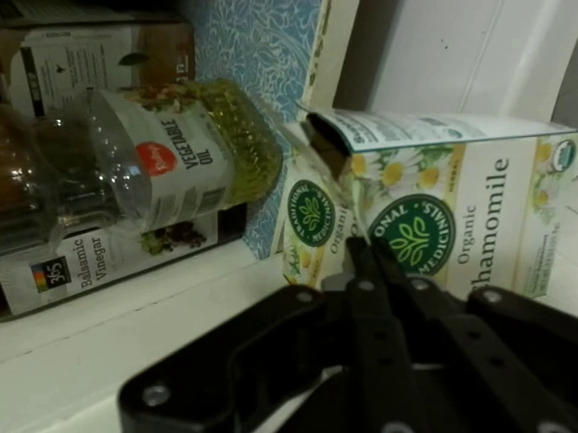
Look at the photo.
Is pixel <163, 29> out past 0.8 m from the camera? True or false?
False.
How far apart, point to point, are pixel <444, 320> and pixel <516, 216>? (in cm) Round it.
11 cm.
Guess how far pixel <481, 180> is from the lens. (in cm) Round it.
18 cm.
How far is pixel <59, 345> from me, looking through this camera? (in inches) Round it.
10 in.
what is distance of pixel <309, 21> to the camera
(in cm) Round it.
23 cm.
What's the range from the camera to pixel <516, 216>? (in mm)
192 mm.
